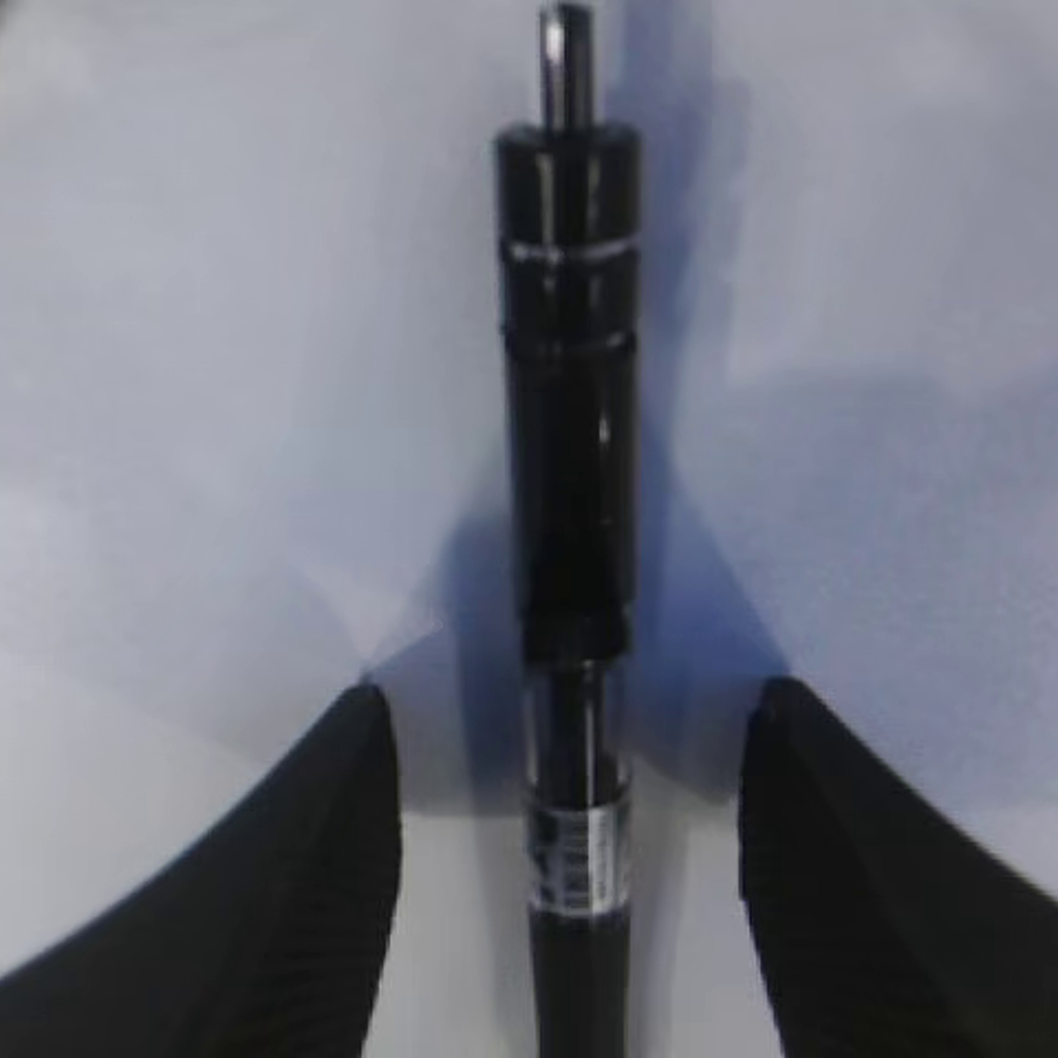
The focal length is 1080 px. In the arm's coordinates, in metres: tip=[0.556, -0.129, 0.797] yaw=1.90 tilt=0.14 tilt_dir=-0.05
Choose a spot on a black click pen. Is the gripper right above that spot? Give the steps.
Black click pen: pixel (567, 170)
Going straight down, the gripper lands at: (565, 714)
Error right in the image ≈ 0.000 m
Error up in the image ≈ 0.062 m
Image right, in the arm's axes = (cos(yaw), sin(yaw)) = (cos(1.90), sin(1.90)) = (-0.323, 0.946)
Image up, in the arm's axes = (-sin(yaw), cos(yaw)) = (-0.946, -0.323)
Move = error right × image right + error up × image up = 0.000 × (-0.323, 0.946) + 0.062 × (-0.946, -0.323) = (-0.059, -0.020) m
New position = tip + move = (0.556, -0.129) + (-0.059, -0.020) = (0.497, -0.149) m
Length of the move = √((-0.059)² + (-0.020)²) = 0.062 m
Lined up (within 0.02 m)? 0.062 ≥ 0.02, so no
